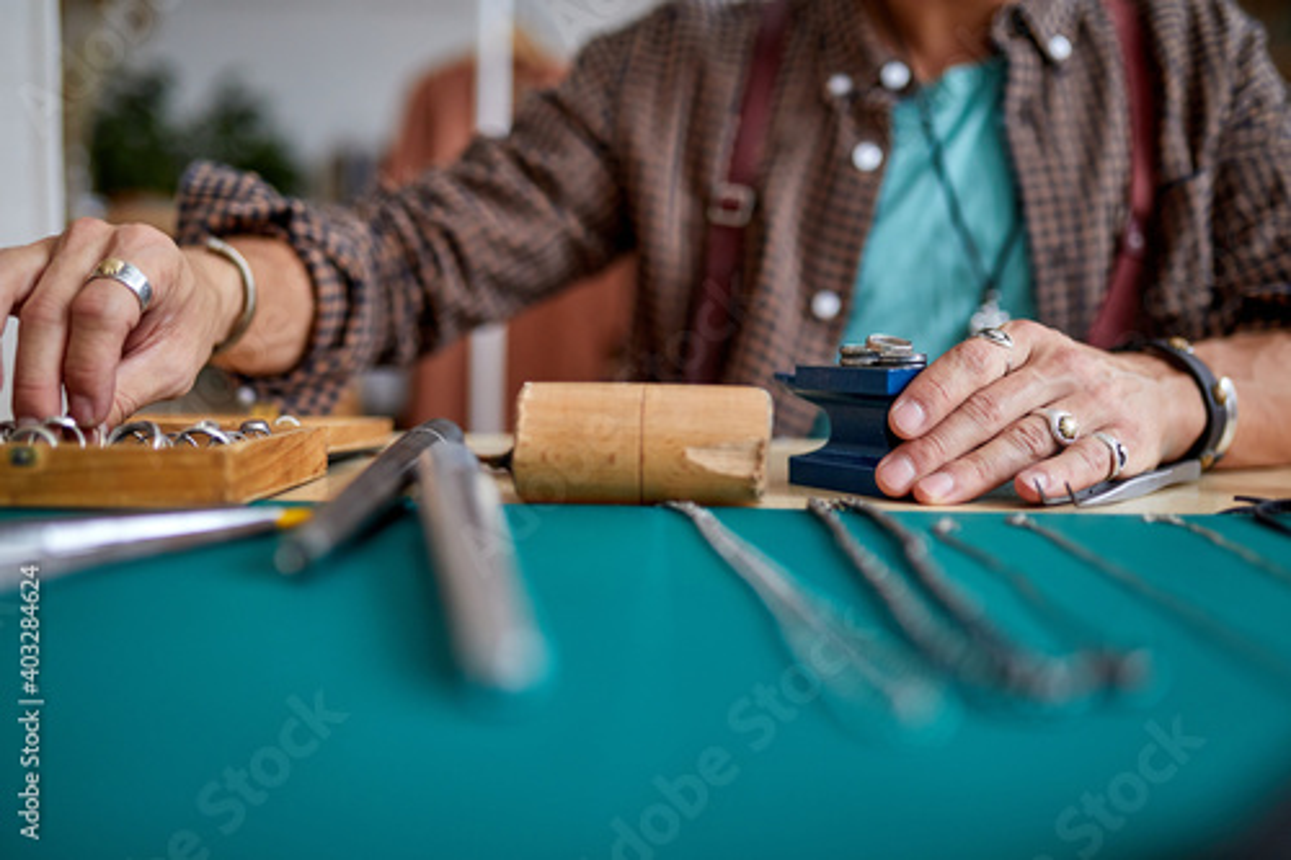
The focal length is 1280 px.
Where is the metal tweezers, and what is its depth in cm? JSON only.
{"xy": [1127, 486], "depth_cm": 50.9}
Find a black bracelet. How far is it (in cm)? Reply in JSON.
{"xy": [1209, 396], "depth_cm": 57.2}
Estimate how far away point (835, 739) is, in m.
0.313
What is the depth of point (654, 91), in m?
0.838
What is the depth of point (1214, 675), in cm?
32.5
